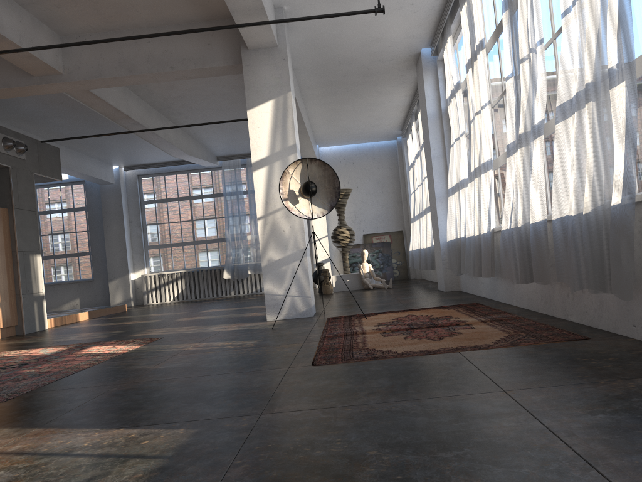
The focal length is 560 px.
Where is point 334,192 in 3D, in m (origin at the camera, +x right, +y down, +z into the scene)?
(-0.12, -0.72, 6.61)

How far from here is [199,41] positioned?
727cm

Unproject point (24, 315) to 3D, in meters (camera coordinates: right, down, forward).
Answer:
(-5.17, 1.00, 8.96)

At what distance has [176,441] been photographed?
2220 mm

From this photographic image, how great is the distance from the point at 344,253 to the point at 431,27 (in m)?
5.80

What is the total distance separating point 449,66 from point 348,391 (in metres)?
6.41

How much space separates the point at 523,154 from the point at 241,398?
127 inches

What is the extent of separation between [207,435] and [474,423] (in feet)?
3.49

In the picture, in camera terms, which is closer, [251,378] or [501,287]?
[251,378]

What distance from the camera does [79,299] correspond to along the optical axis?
632 inches

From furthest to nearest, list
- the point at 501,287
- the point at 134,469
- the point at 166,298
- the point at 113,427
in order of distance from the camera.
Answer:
the point at 166,298 → the point at 501,287 → the point at 113,427 → the point at 134,469

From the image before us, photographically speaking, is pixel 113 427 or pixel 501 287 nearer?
pixel 113 427

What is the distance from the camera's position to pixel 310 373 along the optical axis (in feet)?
11.0

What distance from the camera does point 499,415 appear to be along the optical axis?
7.00ft

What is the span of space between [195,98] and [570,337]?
868 centimetres

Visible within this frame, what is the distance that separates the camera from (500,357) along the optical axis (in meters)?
3.26

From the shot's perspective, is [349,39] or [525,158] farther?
[349,39]

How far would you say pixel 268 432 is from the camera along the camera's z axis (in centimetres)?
222

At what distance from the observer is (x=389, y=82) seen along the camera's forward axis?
10.6 m

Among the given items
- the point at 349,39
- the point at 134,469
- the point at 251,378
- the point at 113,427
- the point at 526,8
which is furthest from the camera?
the point at 349,39

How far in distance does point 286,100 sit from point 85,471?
5793 millimetres

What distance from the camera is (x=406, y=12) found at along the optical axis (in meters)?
7.61

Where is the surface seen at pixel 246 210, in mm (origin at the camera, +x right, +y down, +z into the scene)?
(-2839, -1225, 15985)
